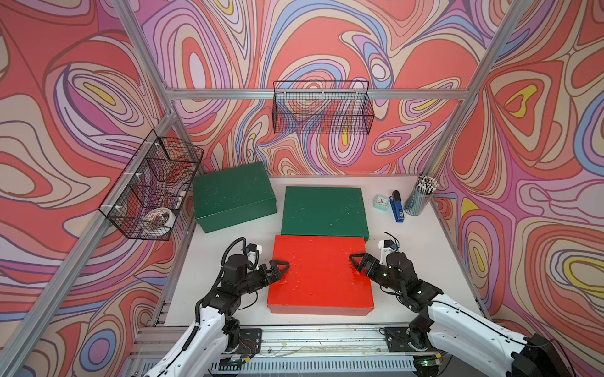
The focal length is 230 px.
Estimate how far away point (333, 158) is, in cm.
118.7
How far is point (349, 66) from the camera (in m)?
0.86
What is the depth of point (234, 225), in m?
1.04
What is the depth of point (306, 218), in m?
0.91
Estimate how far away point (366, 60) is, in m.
0.85
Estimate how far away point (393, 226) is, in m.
1.05
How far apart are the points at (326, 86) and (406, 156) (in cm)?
56.0
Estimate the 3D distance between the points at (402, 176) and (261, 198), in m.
0.79
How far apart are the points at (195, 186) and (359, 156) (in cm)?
79.9
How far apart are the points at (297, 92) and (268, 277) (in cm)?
68.1
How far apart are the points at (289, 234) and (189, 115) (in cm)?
66.9
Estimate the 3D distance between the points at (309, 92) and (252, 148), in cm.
40.4
